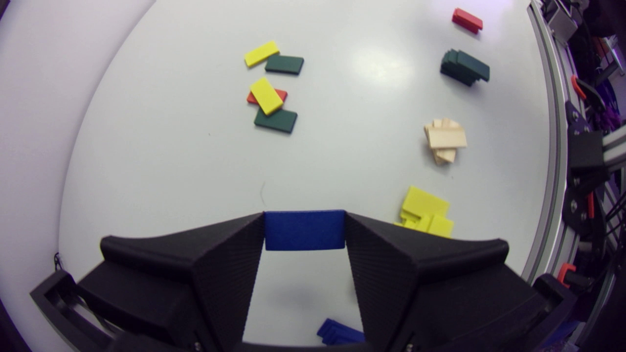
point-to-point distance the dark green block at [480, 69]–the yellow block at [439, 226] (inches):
7
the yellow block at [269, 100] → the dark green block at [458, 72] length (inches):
8
